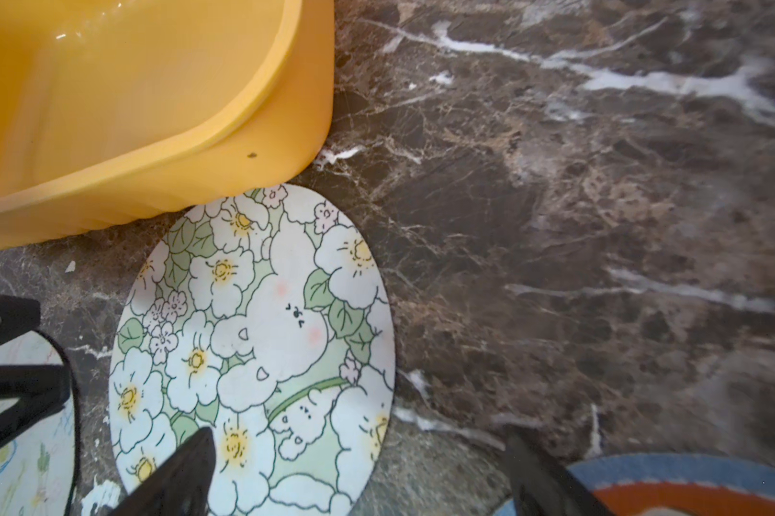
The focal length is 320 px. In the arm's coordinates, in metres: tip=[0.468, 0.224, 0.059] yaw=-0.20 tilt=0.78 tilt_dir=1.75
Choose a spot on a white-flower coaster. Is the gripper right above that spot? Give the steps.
White-flower coaster: at (256, 341)
Going straight down, the gripper lands at: (397, 381)
Offset right in the picture ≈ -0.077 m
Offset up in the picture ≈ 0.014 m
Picture right, in the arm's axes = (cos(yaw), sin(yaw)) = (cos(-0.20), sin(-0.20)) = (0.980, -0.199)
Picture up, in the arm's axes = (-sin(yaw), cos(yaw)) = (0.199, 0.980)
Move = offset right × picture right + offset up × picture up = -0.077 × (0.980, -0.199) + 0.014 × (0.199, 0.980) = (-0.073, 0.029) m
Target = tip + move = (0.468, 0.224) + (-0.073, 0.029) = (0.395, 0.253) m
Distance to move = √((-0.073)² + 0.029²) = 0.079 m
Lined up (within 0.02 m)? 0.079 ≥ 0.02, so no
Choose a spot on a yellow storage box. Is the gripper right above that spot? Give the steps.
Yellow storage box: at (122, 86)
Going straight down, the gripper lands at: (397, 381)
Offset right in the picture ≈ -0.236 m
Offset up in the picture ≈ 0.201 m
Picture right, in the arm's axes = (cos(yaw), sin(yaw)) = (cos(-0.20), sin(-0.20)) = (0.980, -0.199)
Picture up, in the arm's axes = (-sin(yaw), cos(yaw)) = (0.199, 0.980)
Move = offset right × picture right + offset up × picture up = -0.236 × (0.980, -0.199) + 0.201 × (0.199, 0.980) = (-0.191, 0.244) m
Target = tip + move = (0.468, 0.224) + (-0.191, 0.244) = (0.277, 0.468) m
Distance to move = √((-0.191)² + 0.244²) = 0.310 m
Lined up (within 0.02 m)? 0.310 ≥ 0.02, so no
